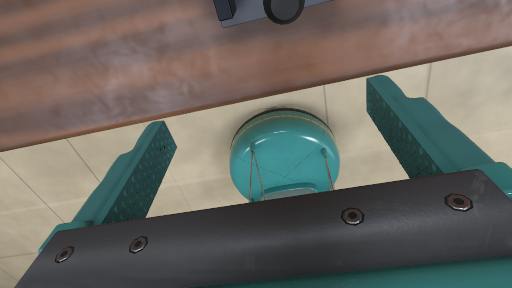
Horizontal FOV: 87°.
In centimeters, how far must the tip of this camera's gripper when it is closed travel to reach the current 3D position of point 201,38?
24.4

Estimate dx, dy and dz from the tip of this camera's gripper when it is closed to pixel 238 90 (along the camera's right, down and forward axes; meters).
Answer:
(-0.029, -0.061, 0.239)

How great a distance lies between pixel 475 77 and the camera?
119.0 centimetres

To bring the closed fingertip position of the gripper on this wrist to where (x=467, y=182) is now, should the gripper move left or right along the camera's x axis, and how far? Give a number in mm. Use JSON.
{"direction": "right", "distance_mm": 41}

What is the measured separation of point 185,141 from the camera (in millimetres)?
1427

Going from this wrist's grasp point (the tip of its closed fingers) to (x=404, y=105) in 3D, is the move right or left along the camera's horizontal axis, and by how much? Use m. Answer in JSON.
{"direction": "right", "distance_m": 0.055}

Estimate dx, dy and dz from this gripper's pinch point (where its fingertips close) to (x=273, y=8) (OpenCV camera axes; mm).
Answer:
(7, -72, 23)

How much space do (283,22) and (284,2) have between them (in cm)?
1.4

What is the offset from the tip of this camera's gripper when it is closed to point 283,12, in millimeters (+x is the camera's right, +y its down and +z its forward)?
(14, -70, 25)

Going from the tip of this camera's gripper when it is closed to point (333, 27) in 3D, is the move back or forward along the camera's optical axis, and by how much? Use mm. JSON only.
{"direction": "forward", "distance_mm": 187}

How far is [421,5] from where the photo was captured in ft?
1.058

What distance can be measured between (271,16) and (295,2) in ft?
0.059

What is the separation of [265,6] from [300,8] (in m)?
0.023

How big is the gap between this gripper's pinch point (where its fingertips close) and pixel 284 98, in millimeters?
1143

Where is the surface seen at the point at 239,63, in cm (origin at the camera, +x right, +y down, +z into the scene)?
(-2.2, -10.9, 36.8)

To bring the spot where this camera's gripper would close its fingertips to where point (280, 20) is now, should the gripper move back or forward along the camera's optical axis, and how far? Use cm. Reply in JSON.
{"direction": "forward", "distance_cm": 2.9}

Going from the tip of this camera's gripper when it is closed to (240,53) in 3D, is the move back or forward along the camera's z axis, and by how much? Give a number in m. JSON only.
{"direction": "forward", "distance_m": 0.208}

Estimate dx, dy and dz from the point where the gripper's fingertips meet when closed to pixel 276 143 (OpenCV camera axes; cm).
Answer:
(8.5, 1.4, 102.5)

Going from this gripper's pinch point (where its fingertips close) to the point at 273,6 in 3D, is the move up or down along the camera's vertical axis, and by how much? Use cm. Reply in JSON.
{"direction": "up", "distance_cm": 7.3}

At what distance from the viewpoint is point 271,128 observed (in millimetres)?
1169
